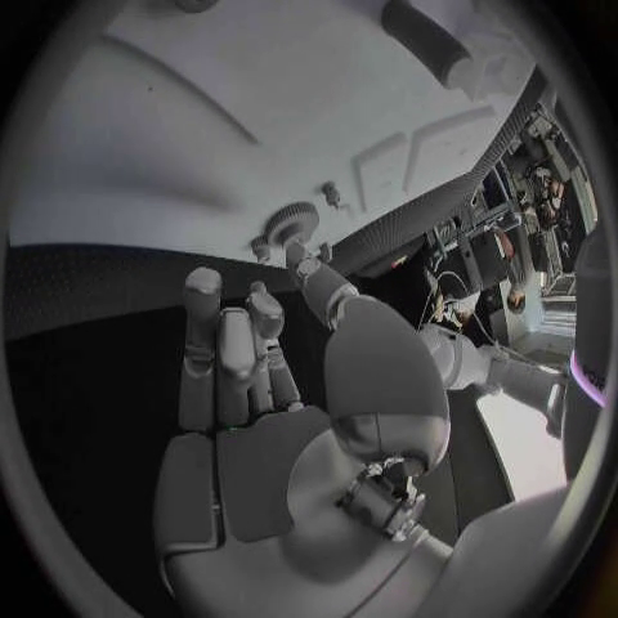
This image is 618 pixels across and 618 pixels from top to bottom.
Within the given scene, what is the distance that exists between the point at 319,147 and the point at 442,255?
1285 mm

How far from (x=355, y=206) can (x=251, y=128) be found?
0.174 m

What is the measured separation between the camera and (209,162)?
0.264ft

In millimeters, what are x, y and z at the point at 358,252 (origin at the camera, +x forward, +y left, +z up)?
(470, -154, 126)

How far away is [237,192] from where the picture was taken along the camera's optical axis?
114mm

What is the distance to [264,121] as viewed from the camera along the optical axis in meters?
0.066

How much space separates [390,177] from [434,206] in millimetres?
282

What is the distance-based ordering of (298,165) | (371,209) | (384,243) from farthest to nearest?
(384,243) > (371,209) > (298,165)

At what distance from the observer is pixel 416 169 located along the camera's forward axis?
15.9 cm

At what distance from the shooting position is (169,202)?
0.087 m

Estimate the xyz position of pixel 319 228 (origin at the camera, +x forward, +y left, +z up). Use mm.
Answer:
(230, -22, 88)

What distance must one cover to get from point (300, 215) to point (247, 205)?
5.1cm

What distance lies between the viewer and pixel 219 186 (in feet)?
0.329

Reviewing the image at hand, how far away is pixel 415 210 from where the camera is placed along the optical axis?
0.308 m

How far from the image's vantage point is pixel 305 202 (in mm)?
161

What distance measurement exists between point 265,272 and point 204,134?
239mm

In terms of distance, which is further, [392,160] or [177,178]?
[392,160]

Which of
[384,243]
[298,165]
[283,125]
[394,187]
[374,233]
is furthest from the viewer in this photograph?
[384,243]

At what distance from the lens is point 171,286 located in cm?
18.6

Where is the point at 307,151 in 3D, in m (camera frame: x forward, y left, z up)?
(0.105, -0.002, 0.090)

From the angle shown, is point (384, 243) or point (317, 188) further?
point (384, 243)

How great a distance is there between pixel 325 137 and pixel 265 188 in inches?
2.18

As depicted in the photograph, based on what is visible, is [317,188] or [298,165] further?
[317,188]
